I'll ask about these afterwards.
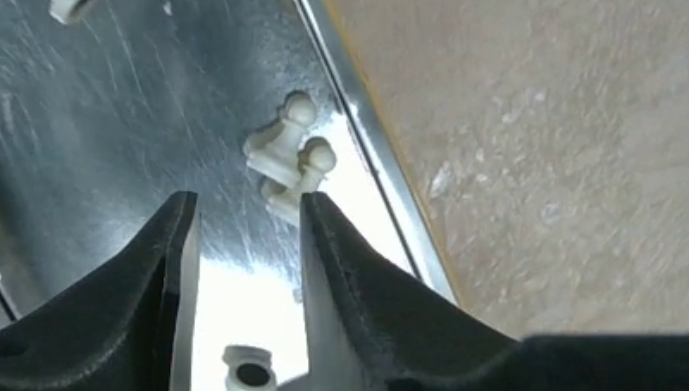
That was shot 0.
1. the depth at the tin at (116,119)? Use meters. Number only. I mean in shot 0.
0.206
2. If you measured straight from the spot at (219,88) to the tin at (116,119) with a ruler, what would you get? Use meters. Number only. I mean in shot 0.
0.031
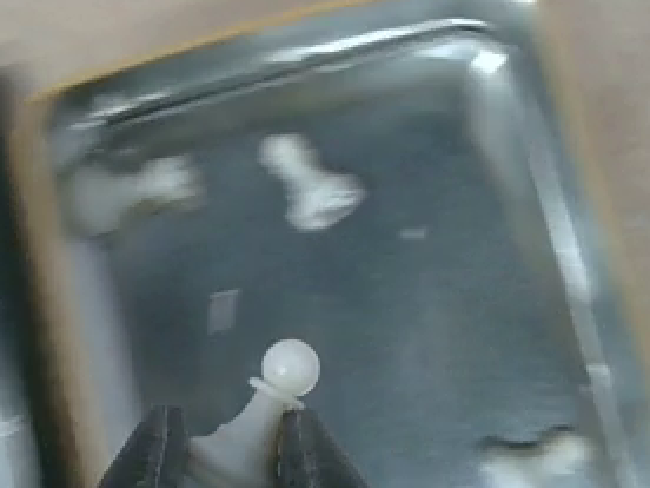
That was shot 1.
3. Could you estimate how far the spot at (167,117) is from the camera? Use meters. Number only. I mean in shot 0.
0.209
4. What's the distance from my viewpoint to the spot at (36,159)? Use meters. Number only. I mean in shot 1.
0.272
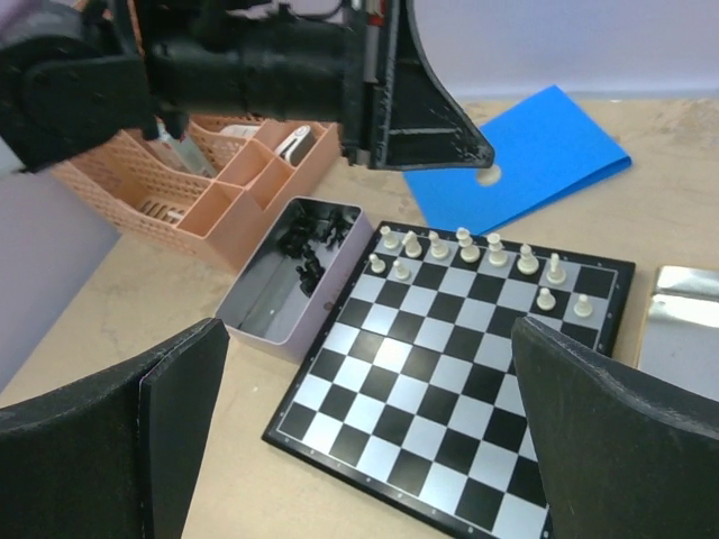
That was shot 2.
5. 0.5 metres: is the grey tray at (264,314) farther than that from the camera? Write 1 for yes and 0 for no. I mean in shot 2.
1
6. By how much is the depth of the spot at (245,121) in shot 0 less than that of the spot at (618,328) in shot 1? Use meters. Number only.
0.049
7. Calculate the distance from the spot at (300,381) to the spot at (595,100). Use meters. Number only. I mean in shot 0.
0.124
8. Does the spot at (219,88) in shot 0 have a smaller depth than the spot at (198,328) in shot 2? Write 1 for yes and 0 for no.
0
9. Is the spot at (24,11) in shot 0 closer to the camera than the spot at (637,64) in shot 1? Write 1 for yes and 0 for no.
1
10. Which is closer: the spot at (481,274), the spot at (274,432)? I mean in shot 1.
spot at (274,432)
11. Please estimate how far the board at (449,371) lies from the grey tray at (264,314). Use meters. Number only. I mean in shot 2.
0.249
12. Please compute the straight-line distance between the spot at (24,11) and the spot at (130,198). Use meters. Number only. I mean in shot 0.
0.061
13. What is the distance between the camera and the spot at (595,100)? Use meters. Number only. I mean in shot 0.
0.233
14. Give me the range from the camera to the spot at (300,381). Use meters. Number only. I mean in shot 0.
0.238
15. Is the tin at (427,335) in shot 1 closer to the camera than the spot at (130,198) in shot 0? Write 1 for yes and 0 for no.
0
